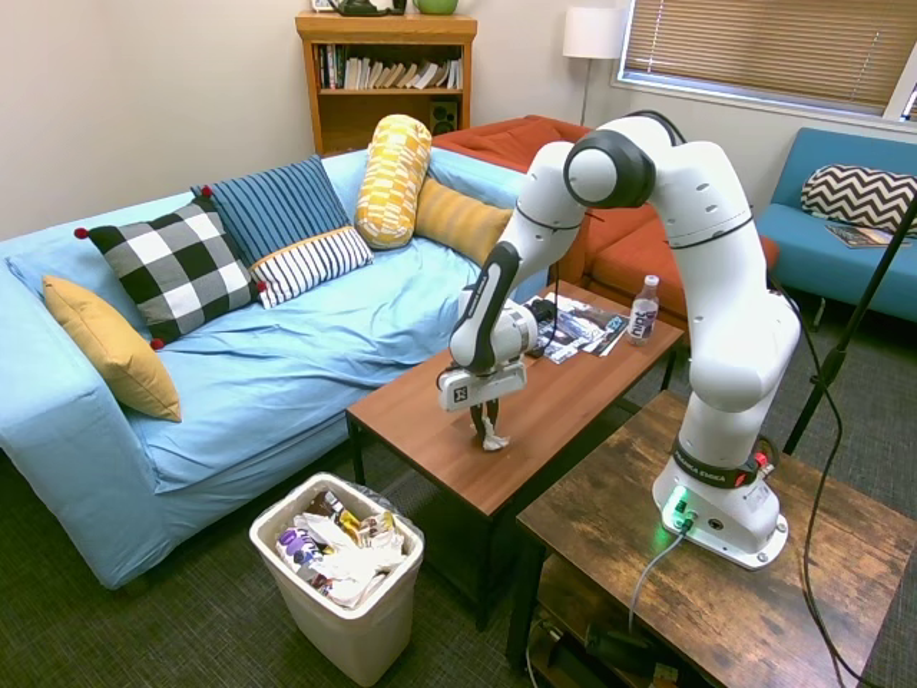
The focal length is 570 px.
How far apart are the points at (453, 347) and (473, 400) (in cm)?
19.4
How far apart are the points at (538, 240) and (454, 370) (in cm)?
36.2
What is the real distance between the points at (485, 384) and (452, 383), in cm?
8.0
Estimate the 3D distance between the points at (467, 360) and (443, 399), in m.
0.18
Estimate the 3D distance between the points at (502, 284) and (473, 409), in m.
0.36
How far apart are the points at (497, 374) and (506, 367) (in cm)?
2.6
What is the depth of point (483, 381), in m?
1.19
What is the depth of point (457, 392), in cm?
116.4
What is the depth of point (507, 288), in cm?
92.9
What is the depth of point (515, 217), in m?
0.92
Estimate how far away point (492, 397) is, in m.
1.21
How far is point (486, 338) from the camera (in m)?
0.98
